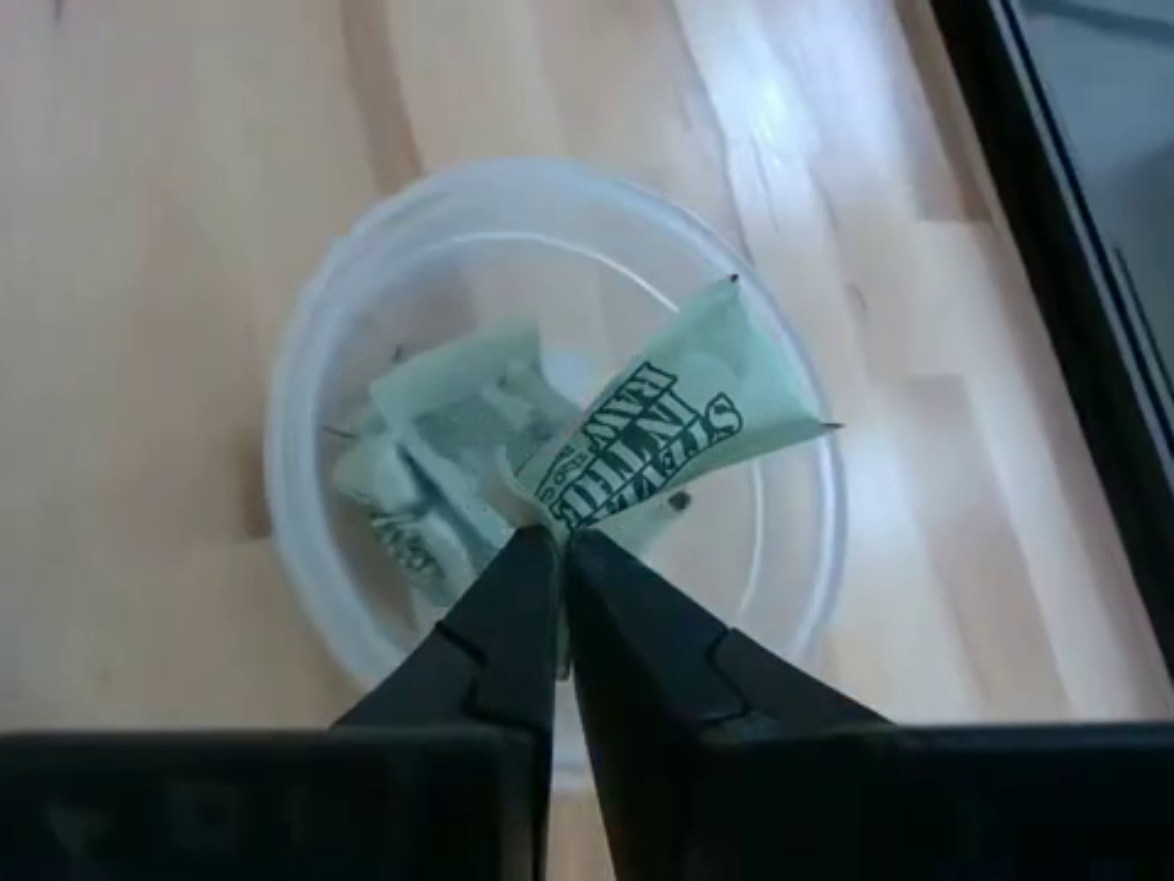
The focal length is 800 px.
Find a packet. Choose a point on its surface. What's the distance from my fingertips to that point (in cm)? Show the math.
Where the fingertips would meet: pixel (578, 571), depth ≈ 10.9 cm
Packet: pixel (585, 498), depth ≈ 11.2 cm
Ahead = object depth - fingertip depth = 11.2 - 10.9 = 0.3 cm
Right of the fingertips ≈ 0.1 cm
Down from the fingertips ≈ -1.0 cm
Total distance = √(ahead² + right² + down²) = √(0.3² + 0.1² + (-1.0)²) = 1.0 cm
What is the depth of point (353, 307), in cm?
12.7
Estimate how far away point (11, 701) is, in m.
0.134
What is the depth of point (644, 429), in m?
0.113
